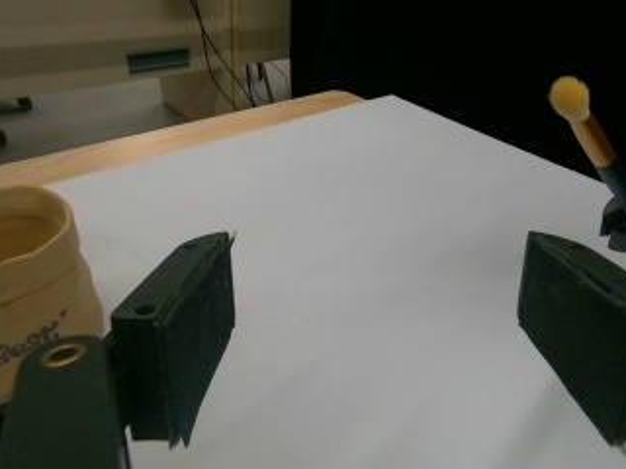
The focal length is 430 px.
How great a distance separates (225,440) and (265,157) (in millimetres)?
289

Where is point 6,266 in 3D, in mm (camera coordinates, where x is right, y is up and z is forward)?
(-123, -13, 176)

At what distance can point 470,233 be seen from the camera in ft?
1.152

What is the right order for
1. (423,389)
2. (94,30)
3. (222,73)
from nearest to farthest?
1. (423,389)
2. (94,30)
3. (222,73)

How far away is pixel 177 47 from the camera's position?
56.14 inches

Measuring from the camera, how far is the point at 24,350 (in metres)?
0.197

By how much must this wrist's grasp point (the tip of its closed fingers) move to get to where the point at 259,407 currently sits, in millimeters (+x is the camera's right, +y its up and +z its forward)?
(-42, -80, 103)

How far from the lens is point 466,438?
0.209 meters

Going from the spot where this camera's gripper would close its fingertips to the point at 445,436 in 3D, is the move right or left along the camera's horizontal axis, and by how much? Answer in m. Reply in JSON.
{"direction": "right", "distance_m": 0.051}

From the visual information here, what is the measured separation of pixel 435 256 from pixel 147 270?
20.8 centimetres

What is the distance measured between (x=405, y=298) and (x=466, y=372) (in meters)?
0.063

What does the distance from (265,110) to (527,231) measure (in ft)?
1.218

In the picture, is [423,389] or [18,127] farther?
[18,127]

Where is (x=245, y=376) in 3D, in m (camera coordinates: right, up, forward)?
(-0.036, -0.076, 0.230)

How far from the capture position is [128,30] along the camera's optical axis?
130.0cm

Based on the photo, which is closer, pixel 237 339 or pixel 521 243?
pixel 237 339

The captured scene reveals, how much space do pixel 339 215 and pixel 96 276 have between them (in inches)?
7.26

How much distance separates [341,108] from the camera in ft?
1.834

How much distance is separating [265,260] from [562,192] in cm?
31.9

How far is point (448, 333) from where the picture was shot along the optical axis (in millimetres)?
263

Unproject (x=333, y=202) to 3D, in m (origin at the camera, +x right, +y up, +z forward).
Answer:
(0.018, 0.028, 0.373)

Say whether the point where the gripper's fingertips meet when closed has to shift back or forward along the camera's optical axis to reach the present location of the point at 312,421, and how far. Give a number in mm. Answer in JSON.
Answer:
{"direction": "forward", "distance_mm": 99}

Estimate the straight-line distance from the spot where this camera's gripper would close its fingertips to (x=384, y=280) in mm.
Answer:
190

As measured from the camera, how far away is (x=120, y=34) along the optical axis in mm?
1289

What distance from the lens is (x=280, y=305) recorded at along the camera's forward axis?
0.272 metres

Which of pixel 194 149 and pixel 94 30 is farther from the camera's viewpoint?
pixel 94 30

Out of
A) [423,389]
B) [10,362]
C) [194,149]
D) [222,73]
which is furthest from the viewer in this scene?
[222,73]
